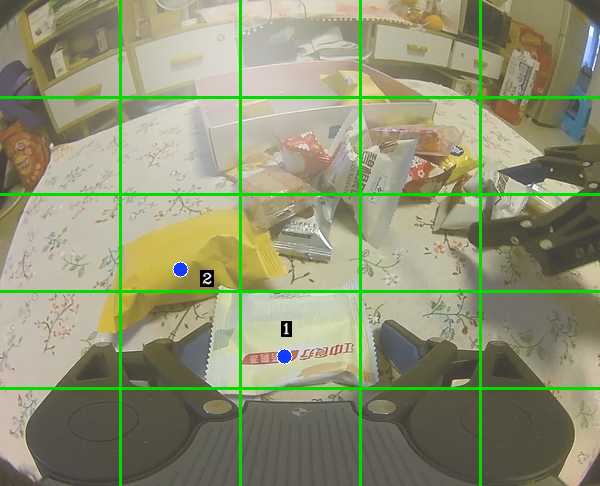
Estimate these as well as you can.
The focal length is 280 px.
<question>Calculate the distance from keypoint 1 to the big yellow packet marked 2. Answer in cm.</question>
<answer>7 cm</answer>
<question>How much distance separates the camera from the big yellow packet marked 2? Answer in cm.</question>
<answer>14 cm</answer>
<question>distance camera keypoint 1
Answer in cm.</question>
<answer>13 cm</answer>
